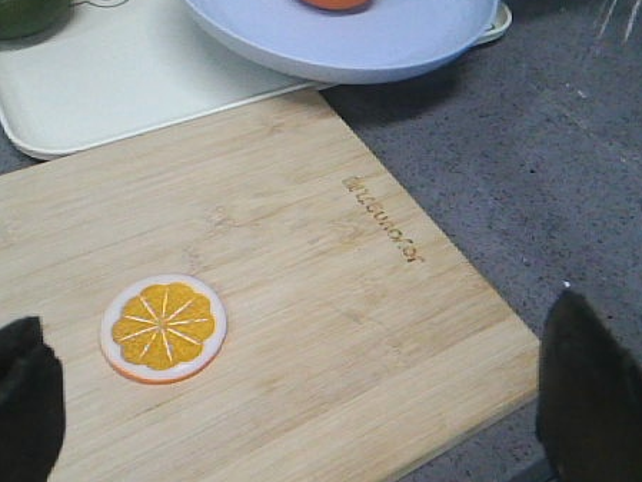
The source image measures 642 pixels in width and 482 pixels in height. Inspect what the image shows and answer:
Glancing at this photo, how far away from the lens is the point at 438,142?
0.441 metres

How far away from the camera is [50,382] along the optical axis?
96mm

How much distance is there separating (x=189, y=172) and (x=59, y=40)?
0.555 feet

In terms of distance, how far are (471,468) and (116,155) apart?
0.251 meters

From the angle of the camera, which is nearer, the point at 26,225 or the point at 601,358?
the point at 601,358

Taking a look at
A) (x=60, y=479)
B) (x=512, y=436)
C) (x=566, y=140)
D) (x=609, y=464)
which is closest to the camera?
(x=609, y=464)

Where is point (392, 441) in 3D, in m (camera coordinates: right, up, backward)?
(0.031, -0.086, -0.304)

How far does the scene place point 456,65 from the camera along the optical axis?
498 millimetres

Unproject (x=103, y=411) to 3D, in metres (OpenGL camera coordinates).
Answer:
(-0.092, -0.072, -0.301)

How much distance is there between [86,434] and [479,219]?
0.775 ft

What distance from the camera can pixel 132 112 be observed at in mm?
443

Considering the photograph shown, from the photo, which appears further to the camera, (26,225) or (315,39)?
(315,39)

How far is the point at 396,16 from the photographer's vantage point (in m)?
0.503

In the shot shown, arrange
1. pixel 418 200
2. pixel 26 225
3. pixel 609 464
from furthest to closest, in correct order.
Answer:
pixel 418 200
pixel 26 225
pixel 609 464

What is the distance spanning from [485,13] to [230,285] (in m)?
0.257

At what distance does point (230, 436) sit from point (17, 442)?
0.721 feet

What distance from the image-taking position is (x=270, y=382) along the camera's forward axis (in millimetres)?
317

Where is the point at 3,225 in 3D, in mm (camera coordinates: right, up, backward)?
(-162, 8, -359)

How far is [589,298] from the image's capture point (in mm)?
371

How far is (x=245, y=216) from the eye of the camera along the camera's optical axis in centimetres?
38.0

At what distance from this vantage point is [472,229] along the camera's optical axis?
0.398m

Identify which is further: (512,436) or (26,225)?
(26,225)

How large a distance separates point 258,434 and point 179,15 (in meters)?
0.338
